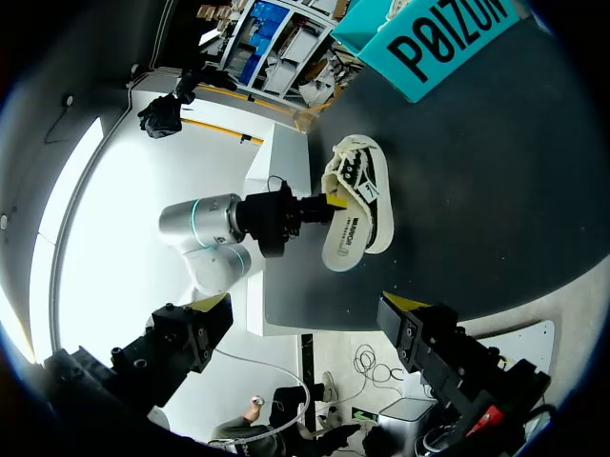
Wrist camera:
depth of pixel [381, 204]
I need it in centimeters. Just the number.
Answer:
32.3
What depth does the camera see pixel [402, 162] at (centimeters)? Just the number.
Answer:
32.1
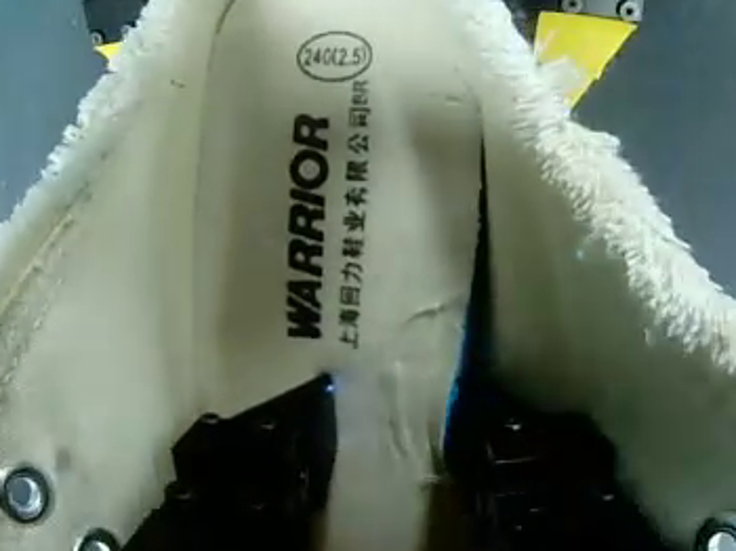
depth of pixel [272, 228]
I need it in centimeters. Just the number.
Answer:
10.0
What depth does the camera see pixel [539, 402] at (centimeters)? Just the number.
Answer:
8.5
